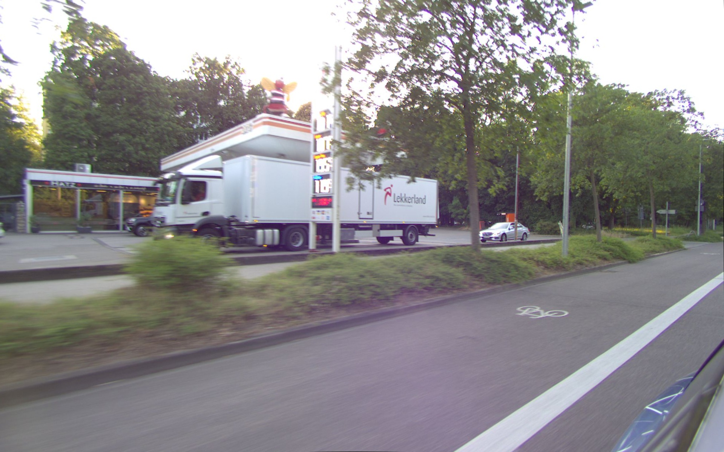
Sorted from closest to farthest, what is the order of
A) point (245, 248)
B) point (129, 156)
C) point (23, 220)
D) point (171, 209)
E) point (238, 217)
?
point (171, 209) → point (238, 217) → point (245, 248) → point (23, 220) → point (129, 156)

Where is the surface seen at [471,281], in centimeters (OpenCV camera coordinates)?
(252, 128, 829)

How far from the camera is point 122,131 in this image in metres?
39.2

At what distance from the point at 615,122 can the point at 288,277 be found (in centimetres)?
1570

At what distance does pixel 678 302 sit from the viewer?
6876 millimetres

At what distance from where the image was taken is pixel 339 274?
651cm

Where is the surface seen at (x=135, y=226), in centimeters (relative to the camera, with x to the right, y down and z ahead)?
(-1498, 32, 2531)

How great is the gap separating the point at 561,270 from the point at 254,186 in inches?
433

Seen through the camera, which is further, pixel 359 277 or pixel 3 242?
pixel 3 242

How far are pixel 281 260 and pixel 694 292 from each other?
1005 cm

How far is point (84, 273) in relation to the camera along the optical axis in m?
8.26

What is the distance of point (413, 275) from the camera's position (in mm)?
7460

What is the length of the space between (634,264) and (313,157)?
12.4 meters

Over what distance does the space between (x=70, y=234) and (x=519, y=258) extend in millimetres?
27420

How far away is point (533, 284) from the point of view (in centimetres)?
913

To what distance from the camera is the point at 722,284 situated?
9055 mm

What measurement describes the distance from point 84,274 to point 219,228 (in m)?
6.27

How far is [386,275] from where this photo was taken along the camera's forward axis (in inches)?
279

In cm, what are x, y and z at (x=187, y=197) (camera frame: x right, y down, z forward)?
(-597, -80, 1315)

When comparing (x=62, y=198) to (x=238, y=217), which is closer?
(x=238, y=217)

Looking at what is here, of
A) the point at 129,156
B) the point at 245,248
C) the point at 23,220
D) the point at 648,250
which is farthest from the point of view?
the point at 129,156

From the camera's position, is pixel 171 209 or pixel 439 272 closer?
pixel 439 272

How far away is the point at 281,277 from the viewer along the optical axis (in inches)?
267
